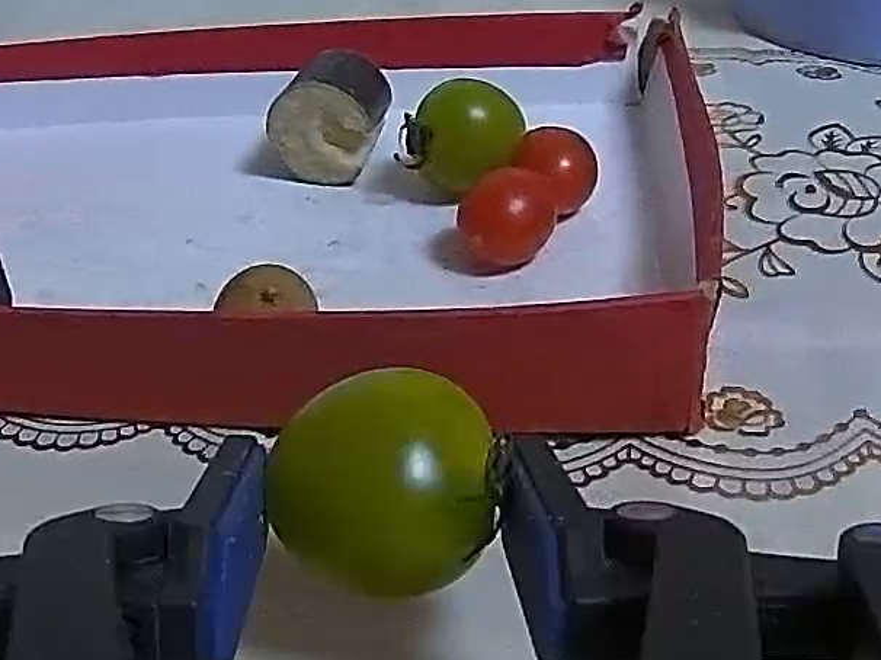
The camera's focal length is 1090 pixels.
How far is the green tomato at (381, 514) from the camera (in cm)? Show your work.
Actual size: about 3.0 cm
Edges: (378, 599), (387, 368)
Apparent size = sqrt((387 - 378)^2 + (599 - 368)^2) = 231 px
Distance from the camera = focal length * actual size / apparent size = 1090 * 3.0 / 231 = 14.2 cm
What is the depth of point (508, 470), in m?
0.13
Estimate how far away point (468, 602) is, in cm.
19.2
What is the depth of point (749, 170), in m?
0.34
